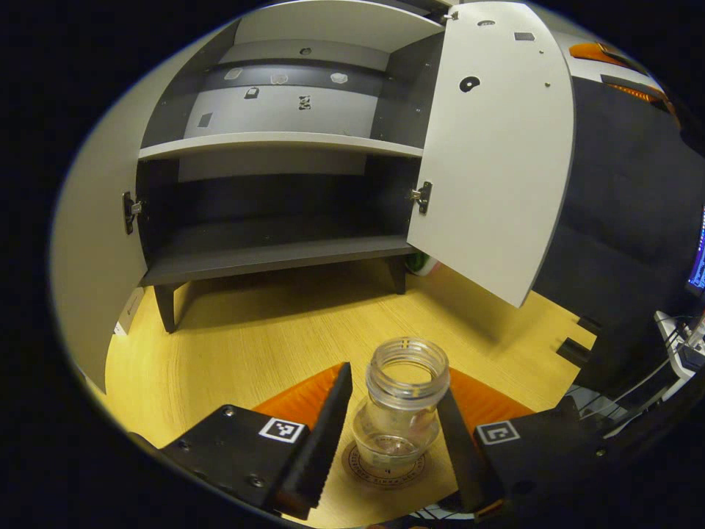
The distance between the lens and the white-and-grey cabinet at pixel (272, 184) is 0.51m.
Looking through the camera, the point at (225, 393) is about 0.25m away.
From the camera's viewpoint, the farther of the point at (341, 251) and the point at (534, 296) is the point at (534, 296).
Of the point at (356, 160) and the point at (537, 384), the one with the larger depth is the point at (356, 160).
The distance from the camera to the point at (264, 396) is 0.26m.
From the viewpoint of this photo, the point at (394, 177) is 0.45m away.
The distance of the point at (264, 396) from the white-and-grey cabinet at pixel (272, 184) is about 0.48m.
